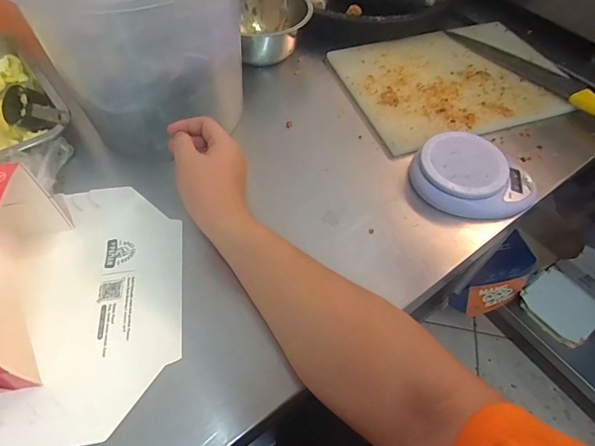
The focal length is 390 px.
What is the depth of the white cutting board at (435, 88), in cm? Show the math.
Edge pixels: (360, 110), (550, 61)
Physical span ≈ 31.8 cm
Span in pixels = √((550 - 360)² + (110 - 61)²) = 196 px
Distance from the camera = focal length × physical span / span in pixels = 390 × 31.8 / 196 = 63.3 cm
